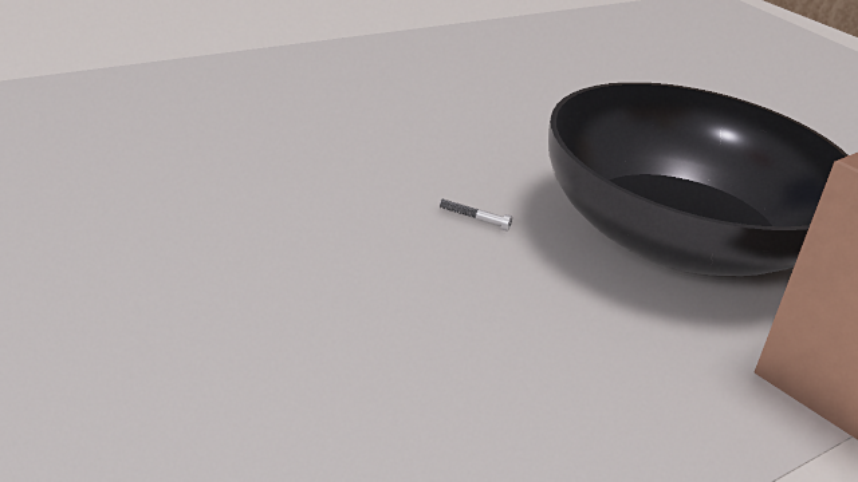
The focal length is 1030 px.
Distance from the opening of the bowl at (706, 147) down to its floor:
2.4 cm
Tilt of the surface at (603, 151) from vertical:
47°
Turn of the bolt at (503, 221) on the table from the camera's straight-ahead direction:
75°
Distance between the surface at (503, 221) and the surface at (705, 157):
8.0 cm
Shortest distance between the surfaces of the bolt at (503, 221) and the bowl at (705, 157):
1.6 cm
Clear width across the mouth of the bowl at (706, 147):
8.6 cm
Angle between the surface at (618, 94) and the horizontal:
85°
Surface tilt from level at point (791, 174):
56°
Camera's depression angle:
31°
